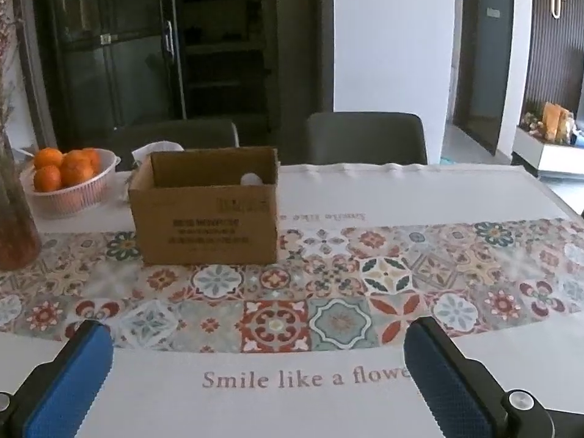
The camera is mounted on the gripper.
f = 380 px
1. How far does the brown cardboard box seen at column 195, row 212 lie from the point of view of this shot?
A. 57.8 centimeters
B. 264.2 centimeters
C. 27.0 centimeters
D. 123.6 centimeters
A
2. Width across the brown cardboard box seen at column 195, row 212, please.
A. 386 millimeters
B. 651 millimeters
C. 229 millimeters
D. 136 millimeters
C
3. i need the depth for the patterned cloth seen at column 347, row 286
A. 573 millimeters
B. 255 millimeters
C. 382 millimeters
A
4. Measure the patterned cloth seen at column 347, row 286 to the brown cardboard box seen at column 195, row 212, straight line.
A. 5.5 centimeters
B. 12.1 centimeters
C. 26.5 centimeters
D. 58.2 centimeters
C
